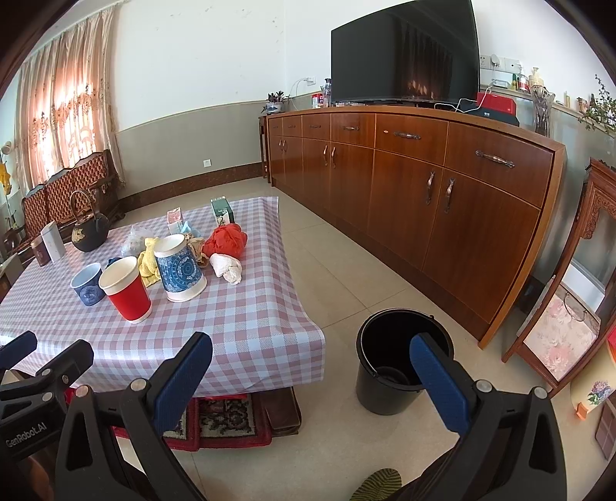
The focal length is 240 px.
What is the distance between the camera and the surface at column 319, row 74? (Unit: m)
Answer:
1.67
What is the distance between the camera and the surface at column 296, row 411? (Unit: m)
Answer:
0.44
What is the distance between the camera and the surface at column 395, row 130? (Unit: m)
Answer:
0.81
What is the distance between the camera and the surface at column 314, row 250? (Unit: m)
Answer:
1.29
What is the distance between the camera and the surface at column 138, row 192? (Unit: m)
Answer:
2.14
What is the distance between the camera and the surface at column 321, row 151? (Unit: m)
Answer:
1.36
